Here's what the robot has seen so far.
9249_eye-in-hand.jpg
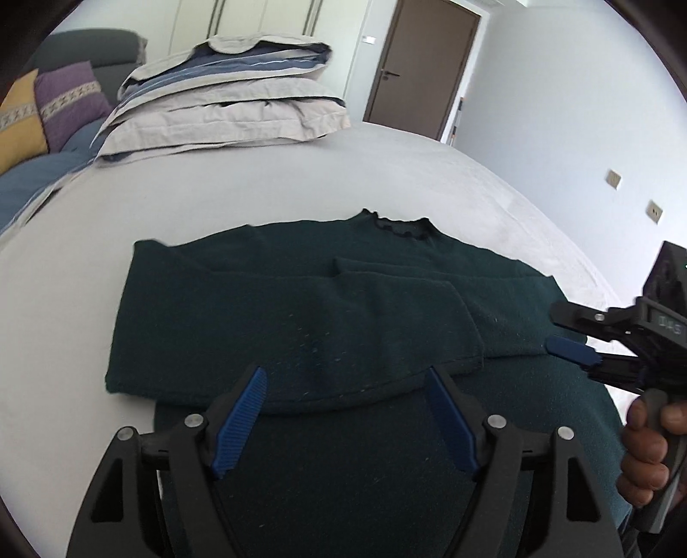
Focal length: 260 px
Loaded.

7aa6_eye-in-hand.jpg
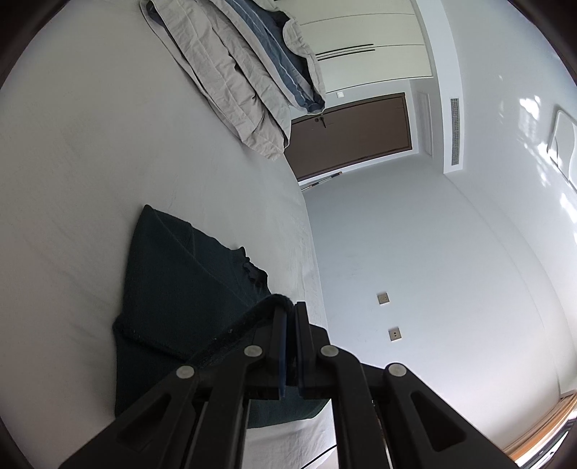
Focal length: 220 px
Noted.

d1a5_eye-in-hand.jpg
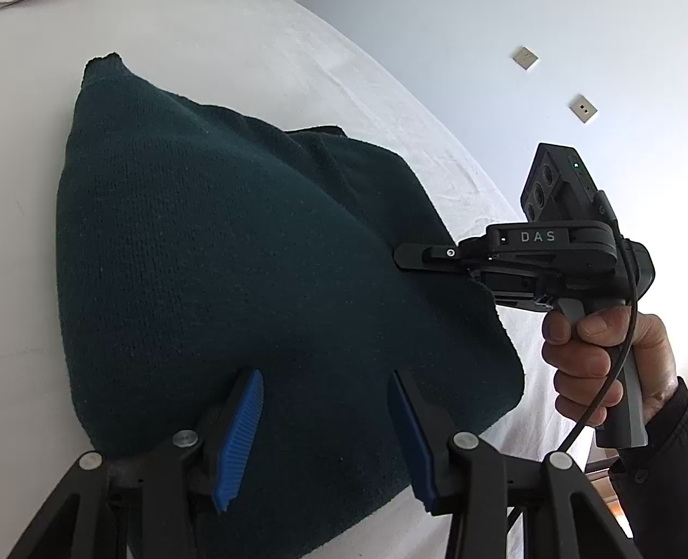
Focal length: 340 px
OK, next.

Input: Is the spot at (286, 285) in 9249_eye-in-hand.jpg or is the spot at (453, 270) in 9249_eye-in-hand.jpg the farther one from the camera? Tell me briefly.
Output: That's the spot at (453, 270) in 9249_eye-in-hand.jpg.
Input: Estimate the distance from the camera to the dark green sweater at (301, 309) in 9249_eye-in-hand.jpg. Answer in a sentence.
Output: The dark green sweater at (301, 309) in 9249_eye-in-hand.jpg sits about 7.7 inches away.
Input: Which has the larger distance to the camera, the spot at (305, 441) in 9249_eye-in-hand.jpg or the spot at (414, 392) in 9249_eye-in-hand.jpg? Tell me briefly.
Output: Looks like the spot at (414, 392) in 9249_eye-in-hand.jpg.
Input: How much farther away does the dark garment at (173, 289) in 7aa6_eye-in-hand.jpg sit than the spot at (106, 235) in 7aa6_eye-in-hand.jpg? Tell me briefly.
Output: Just about 2.3 inches.
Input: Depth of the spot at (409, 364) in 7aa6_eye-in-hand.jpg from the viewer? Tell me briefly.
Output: 48.7 inches from the camera.
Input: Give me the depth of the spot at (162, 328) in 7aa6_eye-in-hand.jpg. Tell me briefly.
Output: It's 7.1 inches away.
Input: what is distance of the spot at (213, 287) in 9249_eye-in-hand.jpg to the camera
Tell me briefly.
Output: Roughly 7.6 inches.
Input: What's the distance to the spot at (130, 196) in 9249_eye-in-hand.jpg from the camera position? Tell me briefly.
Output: Approximately 11.6 inches.
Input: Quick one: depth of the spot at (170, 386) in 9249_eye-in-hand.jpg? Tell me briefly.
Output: Close to 5.2 inches.
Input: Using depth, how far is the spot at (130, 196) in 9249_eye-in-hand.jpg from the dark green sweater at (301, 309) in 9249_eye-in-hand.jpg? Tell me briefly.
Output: 14.6 inches or so.
